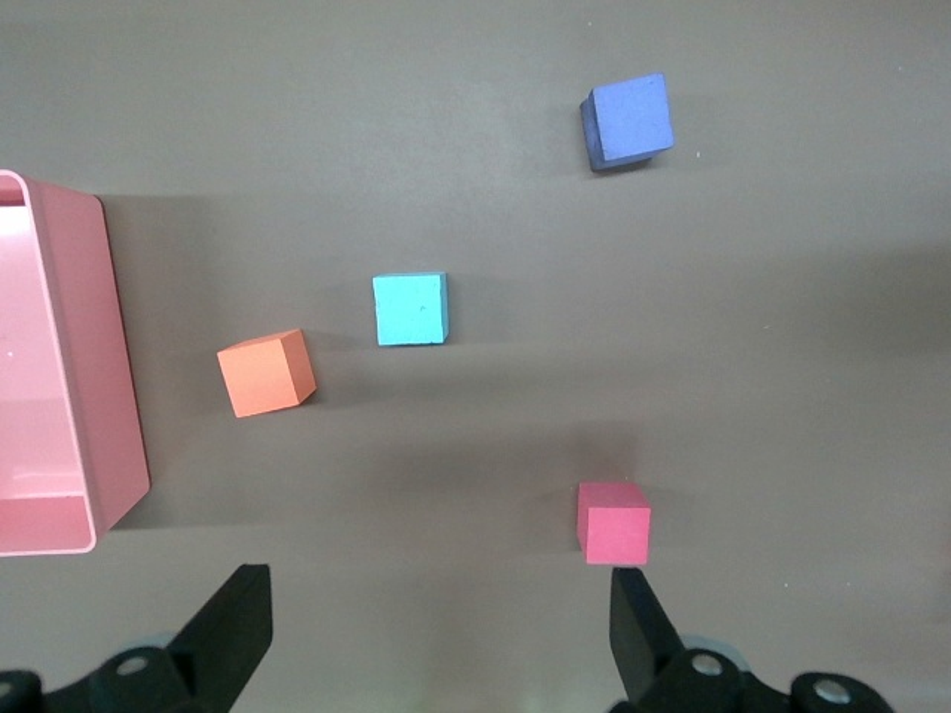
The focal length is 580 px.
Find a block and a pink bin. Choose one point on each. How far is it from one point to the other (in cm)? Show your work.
Block: at (265, 370), depth ≈ 51.0 cm
Pink bin: at (51, 431), depth ≈ 58.1 cm
Difference in the image plane ≈ 25.4 cm
Depth difference = 58.1 − 51.0 = 7.1 cm
Distance = √(difference in the image plane² + depth difference²) = √(25.4² + 7.1²) = 26.4 cm
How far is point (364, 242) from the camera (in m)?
0.55
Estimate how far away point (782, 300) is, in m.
0.56
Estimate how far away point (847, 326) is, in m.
0.56
